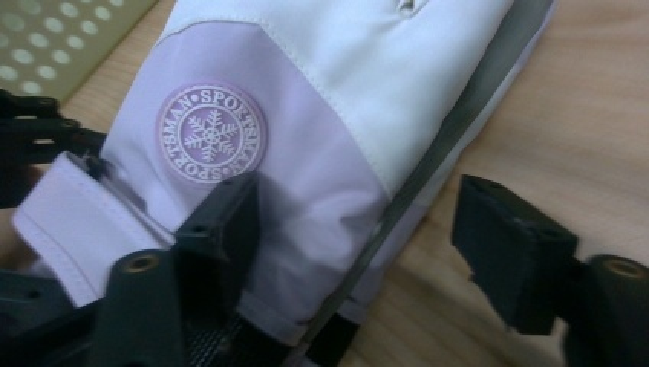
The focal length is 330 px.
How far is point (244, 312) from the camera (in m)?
0.08
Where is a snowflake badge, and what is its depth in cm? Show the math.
Location: (213, 126)
Opposite edges: (158, 133), (264, 133)
Apparent size = 264 - 158 = 106 px
Physical size ≈ 3.0 cm
Depth = focal length * physical size / apparent size = 330 * 3.0 / 106 = 9.3 cm
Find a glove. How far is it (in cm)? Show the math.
Location: (303, 90)
Opposite edges: (152, 52), (380, 212)
Apparent size = sqrt((380 - 152)^2 + (212 - 52)^2) = 279 px
Physical size ≈ 8.5 cm
Depth = focal length * physical size / apparent size = 330 * 8.5 / 279 = 10.1 cm
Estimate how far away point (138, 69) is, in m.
0.24
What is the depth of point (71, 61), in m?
0.24
